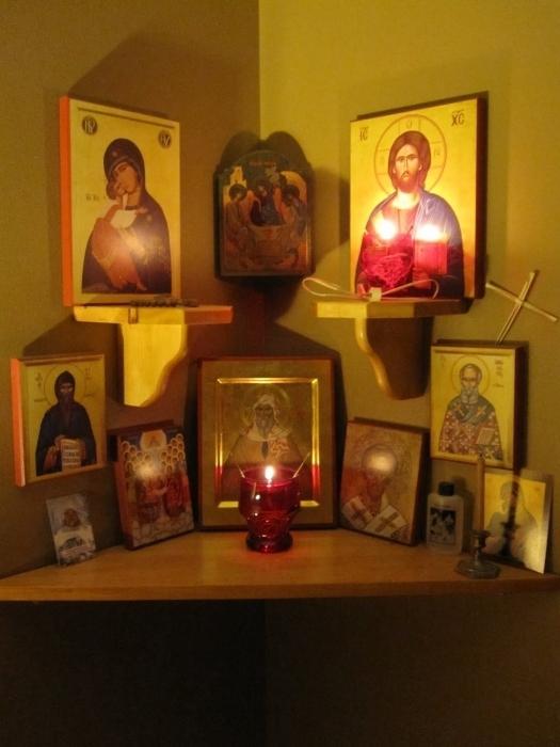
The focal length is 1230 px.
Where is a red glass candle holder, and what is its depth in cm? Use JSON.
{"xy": [269, 507], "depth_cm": 148.6}
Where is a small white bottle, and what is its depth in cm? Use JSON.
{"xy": [445, 520], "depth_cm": 148.5}
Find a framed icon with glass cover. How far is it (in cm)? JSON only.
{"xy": [265, 432], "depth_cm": 158.2}
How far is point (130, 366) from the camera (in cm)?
148.6
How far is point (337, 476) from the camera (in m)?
1.599
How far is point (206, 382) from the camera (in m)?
1.581
